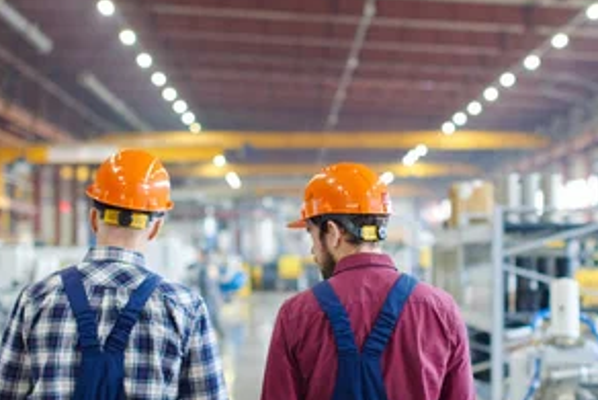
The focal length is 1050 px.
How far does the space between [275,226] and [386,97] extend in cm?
1146

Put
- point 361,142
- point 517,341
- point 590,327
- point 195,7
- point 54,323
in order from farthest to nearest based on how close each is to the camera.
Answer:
point 361,142 > point 195,7 > point 517,341 > point 590,327 > point 54,323

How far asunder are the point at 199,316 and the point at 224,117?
109 feet

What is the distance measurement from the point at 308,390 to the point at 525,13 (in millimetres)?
18258

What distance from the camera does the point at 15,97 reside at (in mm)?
25731

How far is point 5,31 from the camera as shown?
22097 millimetres

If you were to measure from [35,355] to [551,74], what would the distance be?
80.6 feet

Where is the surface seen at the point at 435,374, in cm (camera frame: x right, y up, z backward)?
(36, -45, -272)

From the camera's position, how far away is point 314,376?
273 cm

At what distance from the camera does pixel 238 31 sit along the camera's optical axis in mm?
21528

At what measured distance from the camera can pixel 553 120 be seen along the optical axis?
3289cm

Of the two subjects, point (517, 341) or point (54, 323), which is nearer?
point (54, 323)

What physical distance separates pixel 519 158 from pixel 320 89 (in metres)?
11.7

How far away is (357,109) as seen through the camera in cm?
3135

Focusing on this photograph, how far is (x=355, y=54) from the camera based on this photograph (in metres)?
23.0

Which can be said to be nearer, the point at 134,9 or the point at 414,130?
the point at 134,9

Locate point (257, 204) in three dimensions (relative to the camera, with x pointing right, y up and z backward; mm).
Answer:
(-1552, -156, -39547)

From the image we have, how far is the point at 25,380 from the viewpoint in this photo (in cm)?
285

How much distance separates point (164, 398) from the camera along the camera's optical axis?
2.73 metres

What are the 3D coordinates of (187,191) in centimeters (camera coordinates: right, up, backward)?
(-374, 27, -3586)

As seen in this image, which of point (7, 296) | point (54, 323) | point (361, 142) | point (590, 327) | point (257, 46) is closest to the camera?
point (54, 323)

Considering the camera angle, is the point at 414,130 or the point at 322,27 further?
the point at 414,130

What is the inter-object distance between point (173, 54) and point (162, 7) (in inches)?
184
